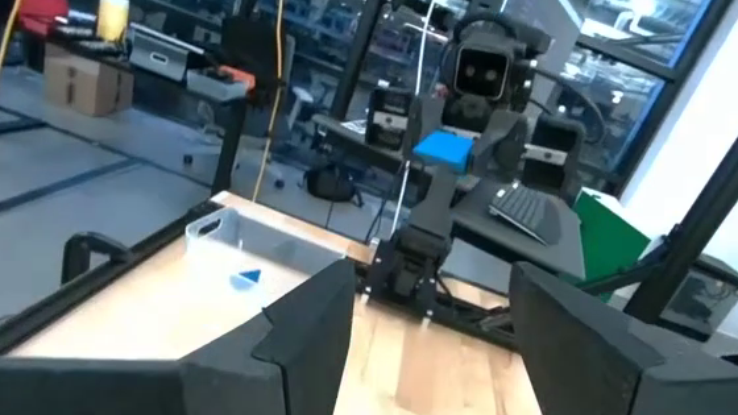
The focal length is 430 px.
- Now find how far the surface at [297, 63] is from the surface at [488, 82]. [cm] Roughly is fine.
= 328
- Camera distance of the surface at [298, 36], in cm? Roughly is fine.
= 336
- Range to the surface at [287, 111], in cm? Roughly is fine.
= 331
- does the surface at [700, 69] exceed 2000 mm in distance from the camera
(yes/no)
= Yes.
